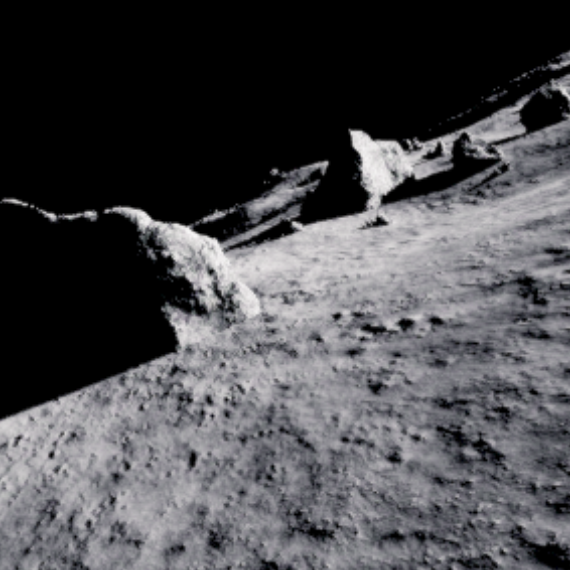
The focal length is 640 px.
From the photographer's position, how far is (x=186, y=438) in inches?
628

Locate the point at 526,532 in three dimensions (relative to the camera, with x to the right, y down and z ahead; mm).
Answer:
(3148, 3259, 8076)

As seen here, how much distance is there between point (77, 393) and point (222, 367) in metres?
6.03

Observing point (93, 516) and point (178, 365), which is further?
point (178, 365)

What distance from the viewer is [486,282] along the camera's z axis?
64.5ft

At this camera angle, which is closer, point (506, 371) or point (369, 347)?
point (506, 371)

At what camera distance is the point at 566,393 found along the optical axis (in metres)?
11.2

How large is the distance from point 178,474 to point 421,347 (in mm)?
6832

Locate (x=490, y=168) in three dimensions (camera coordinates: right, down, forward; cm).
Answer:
(1954, -1053, 6494)

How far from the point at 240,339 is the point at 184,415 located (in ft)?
20.6

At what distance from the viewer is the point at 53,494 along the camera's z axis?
1528cm

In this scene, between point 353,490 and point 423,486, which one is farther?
point 353,490

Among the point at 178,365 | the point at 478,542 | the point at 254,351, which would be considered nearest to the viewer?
the point at 478,542

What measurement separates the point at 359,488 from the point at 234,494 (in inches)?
109

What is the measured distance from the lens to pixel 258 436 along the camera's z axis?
47.9 feet

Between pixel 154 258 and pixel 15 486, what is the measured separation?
10.5 metres

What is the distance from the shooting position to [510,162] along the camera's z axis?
63965 millimetres

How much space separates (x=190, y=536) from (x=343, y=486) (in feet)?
9.76

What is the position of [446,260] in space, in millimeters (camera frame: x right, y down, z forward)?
(6066, -709, 25082)

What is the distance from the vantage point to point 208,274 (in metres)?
25.9

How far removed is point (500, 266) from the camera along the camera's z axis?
20880mm

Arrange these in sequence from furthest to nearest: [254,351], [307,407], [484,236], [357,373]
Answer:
[484,236]
[254,351]
[357,373]
[307,407]

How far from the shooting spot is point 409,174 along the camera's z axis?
6924 cm
